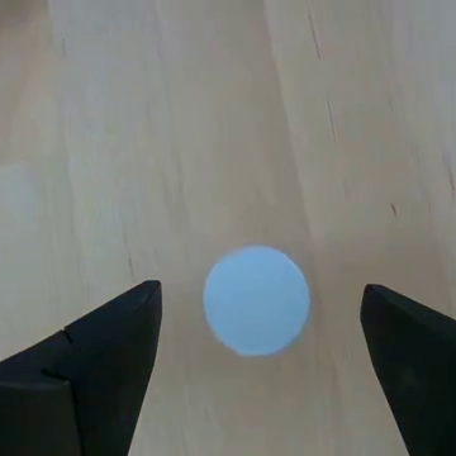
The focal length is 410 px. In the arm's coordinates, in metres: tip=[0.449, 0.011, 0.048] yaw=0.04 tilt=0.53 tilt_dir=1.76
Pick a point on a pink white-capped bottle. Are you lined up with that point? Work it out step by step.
Pink white-capped bottle: at (256, 299)
Where the gripper would land: (264, 304)
Error right in the picture: about -0.002 m
Error up in the picture: about 0.001 m
Picture right, in the arm's axes = (cos(yaw), sin(yaw)) = (cos(0.04), sin(0.04)) = (0.999, 0.040)
Picture up, in the arm's axes = (-sin(yaw), cos(yaw)) = (-0.040, 0.999)
Move = error right * picture right + error up * picture up = -0.002 * (0.999, 0.040) + 0.001 * (-0.040, 0.999) = (-0.002, 0.001) m
New position = tip + move = (0.449, 0.011) + (-0.002, 0.001) = (0.447, 0.012) m
Length of the move = sqrt((-0.002)^2 + 0.001^2) = 0.002 m
Lined up (within 0.02 m)? 0.002 < 0.02, so yes
